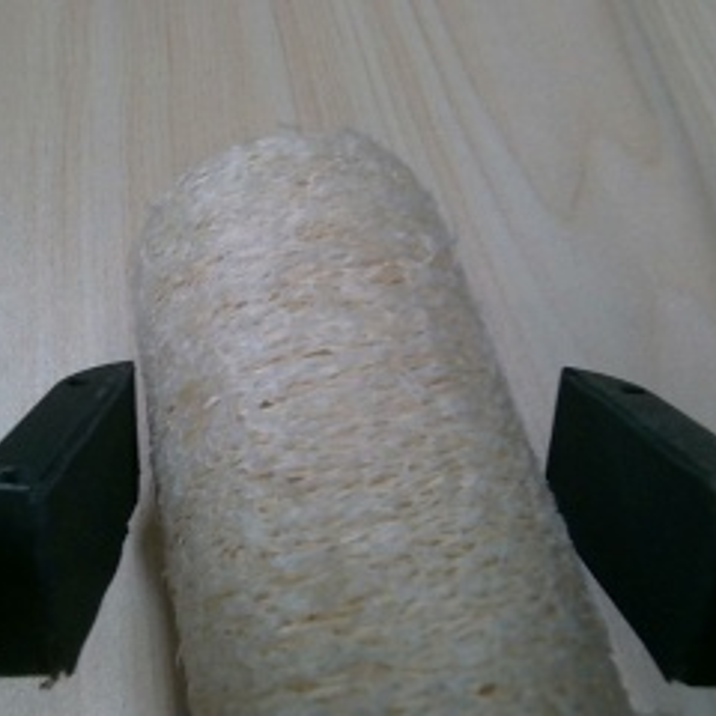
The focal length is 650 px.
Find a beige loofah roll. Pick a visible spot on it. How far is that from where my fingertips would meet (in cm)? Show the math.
Where the fingertips would meet: pixel (330, 395), depth ≈ 11.2 cm
Beige loofah roll: pixel (380, 592), depth ≈ 6.0 cm
Forward = object depth - fingertip depth = 6.0 - 11.2 = -5.2 cm
Right of the fingertips ≈ 0.1 cm
Down from the fingertips ≈ 1.5 cm
Total distance = √(forward² + right² + down²) = √((-5.2)² + 0.1² + 1.5²) = 5.4 cm
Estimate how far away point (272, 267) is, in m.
0.074
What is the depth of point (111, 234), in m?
0.130
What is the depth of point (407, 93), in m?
0.140
